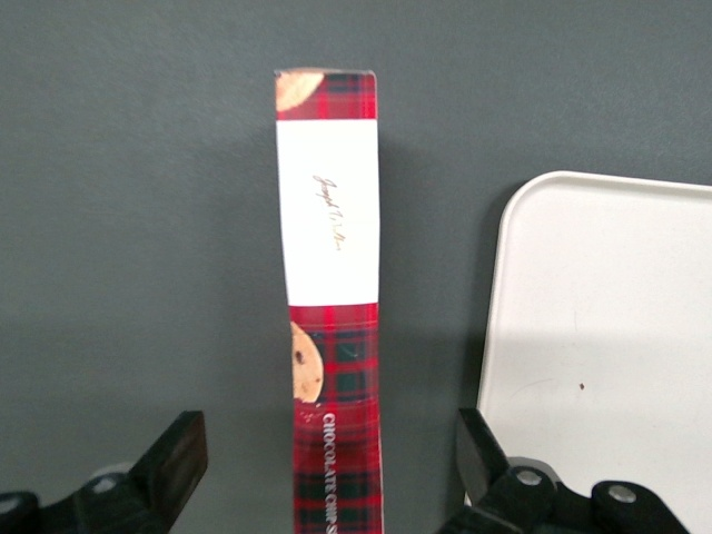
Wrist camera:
Input: the red cookie box @ (332,302) relative to the jaws, all three axes please
Reply in plain English.
Output: 2 millimetres right, 40 millimetres up and 11 millimetres forward, gripper frame.
Input: Measure the gap from the fingertips to the tray @ (606,356). Reply in plain English.
Output: Estimated at 198 millimetres.
